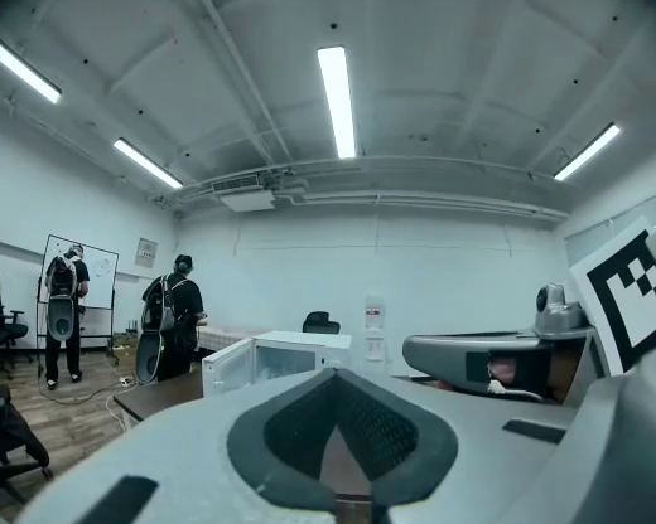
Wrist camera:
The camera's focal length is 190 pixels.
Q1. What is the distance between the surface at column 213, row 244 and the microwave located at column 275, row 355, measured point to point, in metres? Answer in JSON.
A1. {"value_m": 3.44}

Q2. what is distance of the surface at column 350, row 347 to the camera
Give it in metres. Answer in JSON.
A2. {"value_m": 0.72}

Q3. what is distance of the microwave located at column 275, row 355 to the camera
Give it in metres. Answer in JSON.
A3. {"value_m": 0.87}

